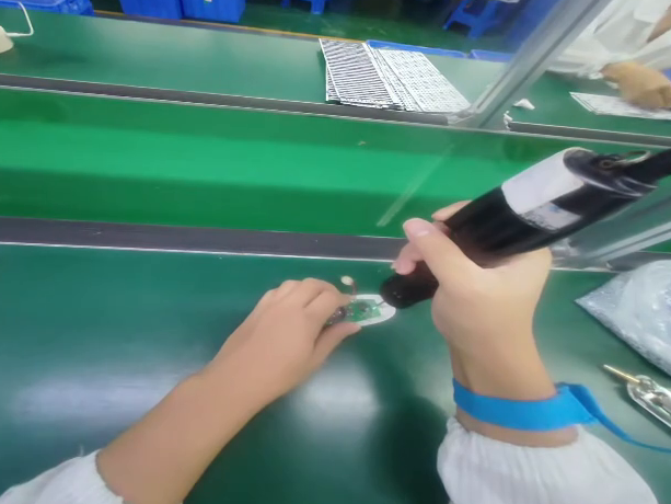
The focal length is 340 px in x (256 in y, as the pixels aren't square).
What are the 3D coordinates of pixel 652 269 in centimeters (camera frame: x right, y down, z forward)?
(32.6, 2.0, 39.6)

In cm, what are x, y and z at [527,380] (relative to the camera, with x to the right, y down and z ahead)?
(10.5, 9.3, 22.0)

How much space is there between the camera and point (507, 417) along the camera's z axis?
22.6cm

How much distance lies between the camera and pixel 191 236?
355 millimetres

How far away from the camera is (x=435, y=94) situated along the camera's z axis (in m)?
0.635

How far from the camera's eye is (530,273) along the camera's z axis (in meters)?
0.214

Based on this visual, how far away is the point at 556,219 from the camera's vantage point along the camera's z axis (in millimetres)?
155

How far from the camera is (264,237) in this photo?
36.7cm

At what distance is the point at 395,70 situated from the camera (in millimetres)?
666

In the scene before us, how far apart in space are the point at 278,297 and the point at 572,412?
20.7 centimetres

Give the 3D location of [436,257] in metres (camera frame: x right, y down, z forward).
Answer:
(0.055, 0.003, 0.200)

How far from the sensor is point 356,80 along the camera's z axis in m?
0.596

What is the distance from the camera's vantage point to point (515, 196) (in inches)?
6.34
